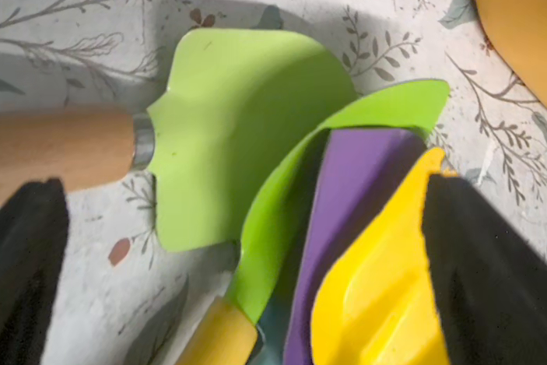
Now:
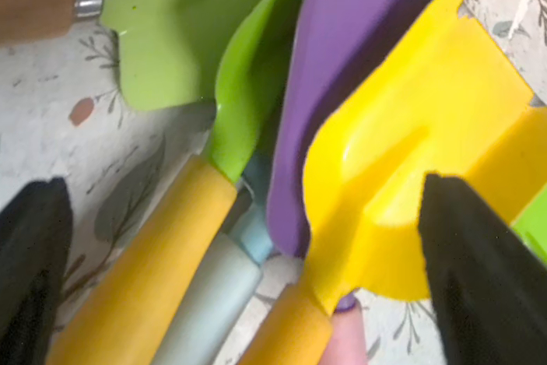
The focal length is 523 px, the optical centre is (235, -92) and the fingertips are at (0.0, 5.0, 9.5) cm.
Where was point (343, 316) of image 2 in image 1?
out of view
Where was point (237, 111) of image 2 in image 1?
[260, 256]
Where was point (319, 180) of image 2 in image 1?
[324, 324]
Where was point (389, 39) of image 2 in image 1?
[386, 189]
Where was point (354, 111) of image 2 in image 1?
[356, 257]
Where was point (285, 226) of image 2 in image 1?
out of view
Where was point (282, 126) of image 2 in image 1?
[300, 270]
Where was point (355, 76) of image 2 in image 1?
[358, 224]
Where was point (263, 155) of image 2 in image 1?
[280, 298]
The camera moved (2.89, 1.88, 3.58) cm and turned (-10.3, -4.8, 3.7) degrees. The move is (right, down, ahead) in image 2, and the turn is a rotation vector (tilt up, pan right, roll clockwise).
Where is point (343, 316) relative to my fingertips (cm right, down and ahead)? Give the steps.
Match in image 1: out of view, so can't triangulate
Estimated depth ~ 15.9 cm
Right of the camera ~ 3.3 cm
Down from the camera ~ 11.7 cm
From the fingertips = (right, down, depth) - fingertips = (3.3, 11.7, 15.9) - (0.0, 5.0, 9.5) = (3.3, 6.7, 6.4) cm
Between the fingers? no
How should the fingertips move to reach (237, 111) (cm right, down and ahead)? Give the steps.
Match in image 1: (260, 256)
Lens distortion: small
Without the rotation = (260, 256) rotated by (10.3, 4.8, -3.7) degrees = (318, 133)
Disparity in x = 318 - 237 = 81 px
Pixels from centre = 318 - 235 = 83 px
Depth = (focal length * move right - pixels from centre * move ahead) / disparity = (523 * 2.89 - 83 * 3.58) / 81 = (1511.47 - 297.14) / 81 = 1214.33 / 81 = 15.0 cm
Right of the camera ~ 0.1 cm
Down from the camera ~ 5.4 cm
From the fingertips = (right, down, depth) - fingertips = (0.1, 5.4, 15.0) - (0.0, 5.0, 9.5) = (0.1, 0.4, 5.5) cm
Between the fingers? no
